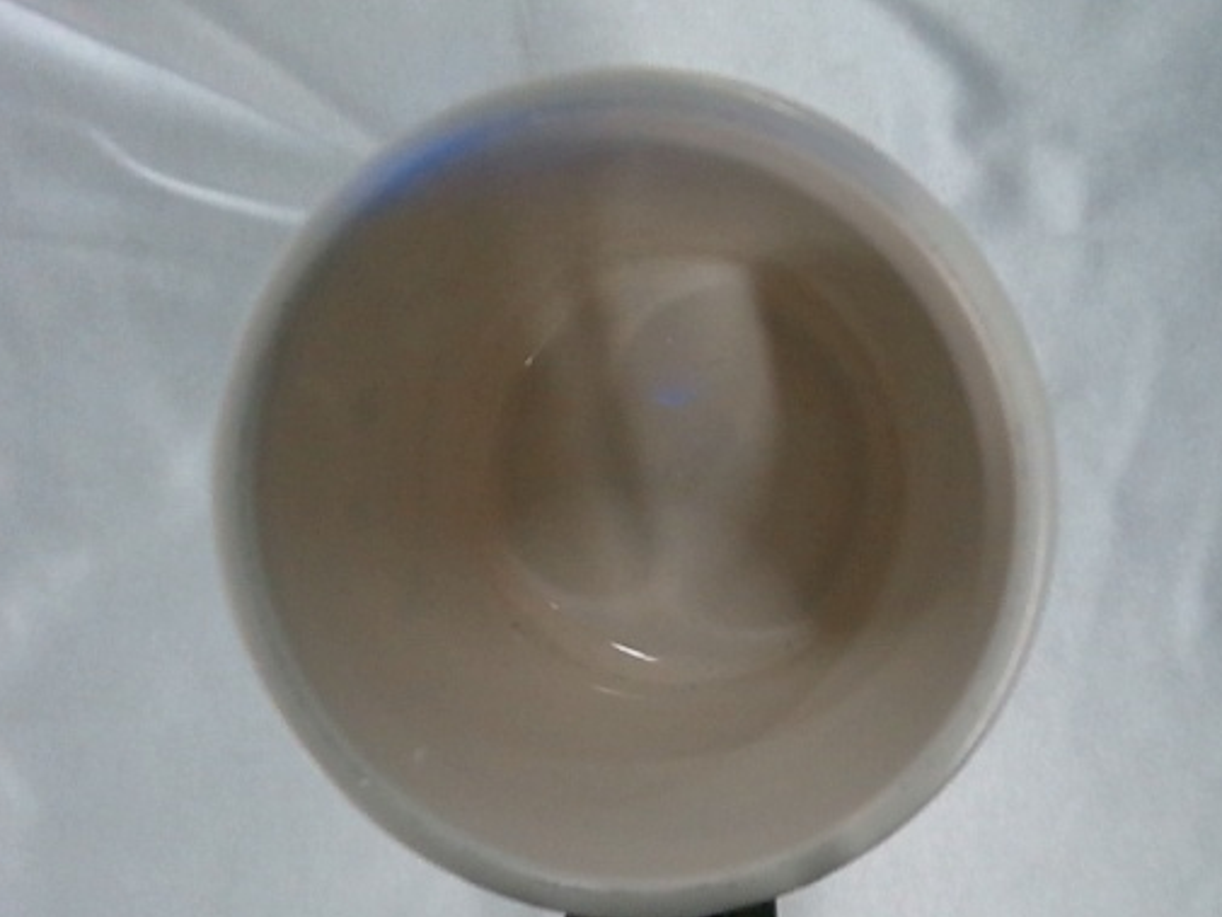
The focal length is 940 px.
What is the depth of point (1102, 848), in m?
0.287
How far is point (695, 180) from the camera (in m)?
0.136
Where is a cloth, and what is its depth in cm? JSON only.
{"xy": [1215, 850], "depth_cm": 29.0}
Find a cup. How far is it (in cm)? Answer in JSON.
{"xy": [635, 451], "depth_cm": 18.3}
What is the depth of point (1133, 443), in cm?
27.5
